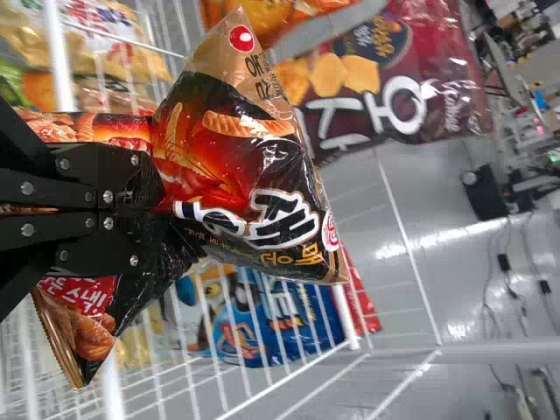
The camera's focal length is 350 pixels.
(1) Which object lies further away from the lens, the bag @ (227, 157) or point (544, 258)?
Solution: point (544, 258)
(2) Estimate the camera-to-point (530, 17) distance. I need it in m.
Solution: 5.50 metres
